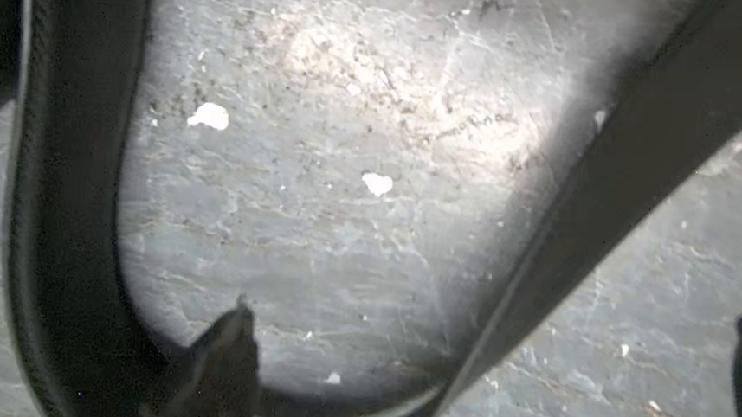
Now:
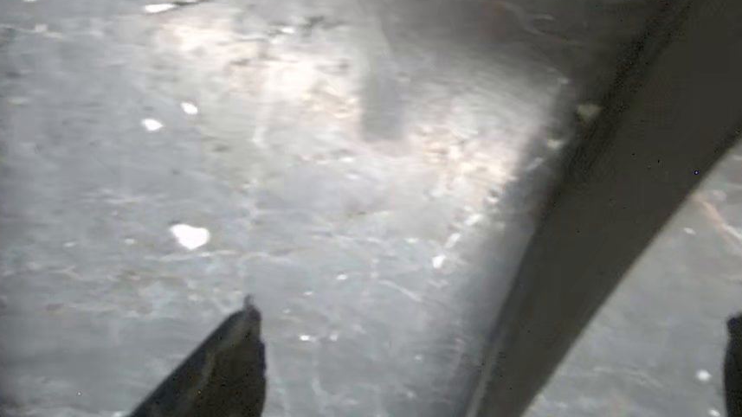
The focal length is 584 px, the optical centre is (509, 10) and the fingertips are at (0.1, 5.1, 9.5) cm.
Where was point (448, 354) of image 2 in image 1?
[588, 296]
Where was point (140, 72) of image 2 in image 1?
[347, 46]
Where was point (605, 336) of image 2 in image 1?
[731, 288]
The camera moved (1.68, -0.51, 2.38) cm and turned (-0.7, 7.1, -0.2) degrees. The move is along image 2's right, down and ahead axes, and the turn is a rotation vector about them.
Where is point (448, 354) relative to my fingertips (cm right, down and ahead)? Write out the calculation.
Same point in image 1: (588, 296)
Lens distortion: small
Corrected for the turn = (588, 296) rotated by (0.7, -7.1, 0.2) degrees = (514, 285)
Disparity in y = 285 − 354 = -69 px
Pixels from centre = 285 − 10 = 275 px
Depth = (focal length × move down − pixels from centre × move ahead) ÷ disparity = (584 × (-0.51) − 275 × 2.38) ÷ (-69) = (-297.84 − 654.5) ÷ (-69) = -952.34 ÷ (-69) = 13.8 cm
Right of the camera ≈ -1.5 cm
Down from the camera ≈ 7.6 cm
Offset = (right, down, depth) − fingertips = (-1.5, 7.6, 13.8) − (0.1, 5.1, 9.5) = (-1.6, 2.5, 4.3) cm
Between the fingers? no
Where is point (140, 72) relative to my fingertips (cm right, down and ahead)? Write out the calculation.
Same point in image 1: (347, 46)
Lens distortion: small
Corrected for the turn = (347, 46) rotated by (0.7, -7.1, 0.2) degrees = (266, 40)
Disparity in x = 266 − 140 = 126 px
Pixels from centre = 266 − 509 = -243 px
Depth = (focal length × move right − pixels from centre × move ahead) ÷ disparity = (584 × 1.68 − (-243) × 2.38) ÷ 126 = (981.12 − (-578.34)) ÷ 126 = 1559.46 ÷ 126 = 12.4 cm
Right of the camera = (x − centre x) × depth ÷ focal length = (140 − 509) × 12.4 ÷ 584 = -7.8 cm
Down from the camera = (y − centre y) × depth ÷ focal length = (72 − 10) × 12.4 ÷ 584 = 1.3 cm
Offset = (right, down, depth) − fingertips = (-7.8, 1.3, 12.4) − (0.1, 5.1, 9.5) = (-7.9, -3.8, 2.9) cm
Between the fingers? no
